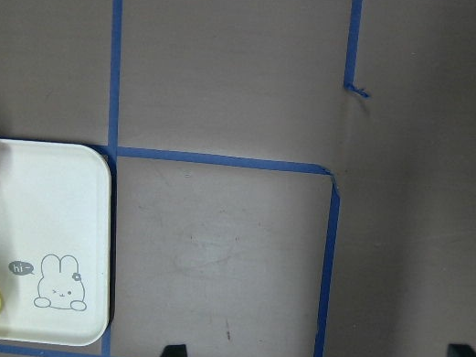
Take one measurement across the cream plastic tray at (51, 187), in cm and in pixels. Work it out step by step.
Actual size ≈ 22.6 cm
Edges: (52, 143), (52, 342)
Size in the image = 342 - 143 = 199 px
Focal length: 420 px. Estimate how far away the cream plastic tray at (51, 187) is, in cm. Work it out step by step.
Depth = focal length * actual size / size in the image = 420 * 22.6 / 199 = 47.7 cm
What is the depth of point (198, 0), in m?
0.43
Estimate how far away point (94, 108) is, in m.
0.45
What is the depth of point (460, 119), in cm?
43.5
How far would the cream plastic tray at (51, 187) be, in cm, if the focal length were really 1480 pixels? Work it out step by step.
Depth = focal length * actual size / size in the image = 1480 * 22.6 / 199 = 168.1 cm
